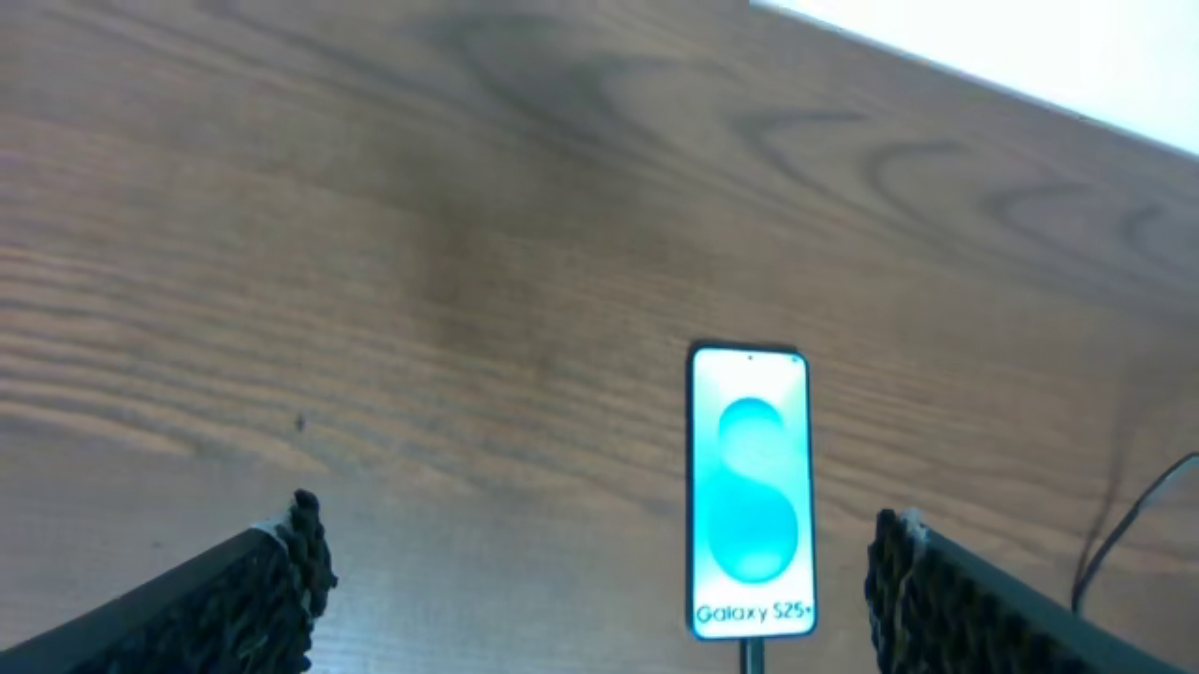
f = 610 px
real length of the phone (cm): 15.7
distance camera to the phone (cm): 33.7
